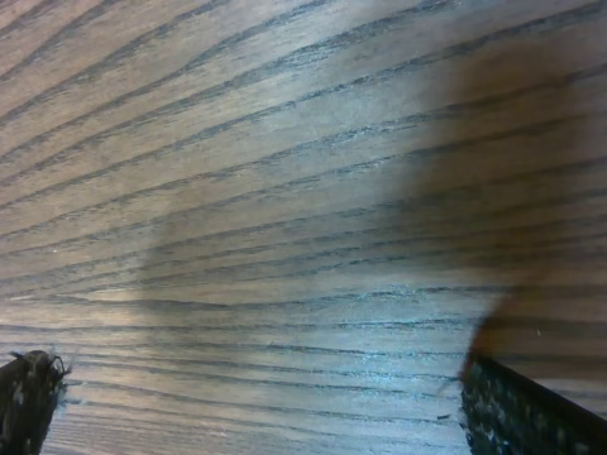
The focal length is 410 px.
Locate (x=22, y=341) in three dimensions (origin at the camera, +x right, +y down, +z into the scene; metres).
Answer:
(-0.108, 0.044, 0.147)

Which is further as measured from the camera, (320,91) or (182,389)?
(182,389)

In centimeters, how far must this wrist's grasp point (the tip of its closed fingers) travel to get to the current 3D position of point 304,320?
2.1

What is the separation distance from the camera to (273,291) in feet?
0.363

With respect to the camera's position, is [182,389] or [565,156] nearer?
[565,156]

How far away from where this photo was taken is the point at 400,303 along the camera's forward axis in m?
0.103

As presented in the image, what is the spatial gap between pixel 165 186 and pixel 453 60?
0.244 feet

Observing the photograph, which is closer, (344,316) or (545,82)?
(545,82)

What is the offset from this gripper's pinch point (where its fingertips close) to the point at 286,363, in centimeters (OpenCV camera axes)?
(0.4, 0.5, 2.3)

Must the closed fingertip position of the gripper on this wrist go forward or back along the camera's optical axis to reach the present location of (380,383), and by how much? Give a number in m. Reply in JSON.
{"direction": "forward", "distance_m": 0.018}

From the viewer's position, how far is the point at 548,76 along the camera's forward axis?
7.9 centimetres

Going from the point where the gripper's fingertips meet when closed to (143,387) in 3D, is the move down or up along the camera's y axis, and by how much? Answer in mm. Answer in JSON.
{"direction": "down", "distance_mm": 21}

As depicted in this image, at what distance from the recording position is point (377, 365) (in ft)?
0.362

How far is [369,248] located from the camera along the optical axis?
0.100 metres

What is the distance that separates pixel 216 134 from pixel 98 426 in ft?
0.418

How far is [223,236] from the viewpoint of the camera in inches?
4.28

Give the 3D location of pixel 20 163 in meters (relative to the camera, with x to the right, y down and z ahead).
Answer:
(-0.087, -0.020, 0.118)

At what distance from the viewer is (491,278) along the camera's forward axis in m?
0.095

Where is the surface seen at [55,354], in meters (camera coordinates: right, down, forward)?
(-0.092, 0.047, 0.145)

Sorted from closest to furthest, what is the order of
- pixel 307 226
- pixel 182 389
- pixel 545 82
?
1. pixel 545 82
2. pixel 307 226
3. pixel 182 389

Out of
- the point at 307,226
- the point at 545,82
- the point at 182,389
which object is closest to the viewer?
the point at 545,82

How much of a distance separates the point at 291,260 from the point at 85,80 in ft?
0.237

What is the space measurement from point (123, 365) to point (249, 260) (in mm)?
67

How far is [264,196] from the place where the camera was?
0.334 ft

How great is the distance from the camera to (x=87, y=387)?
0.478 ft

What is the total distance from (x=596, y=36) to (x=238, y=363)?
11.3cm

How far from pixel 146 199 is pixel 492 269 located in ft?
0.291
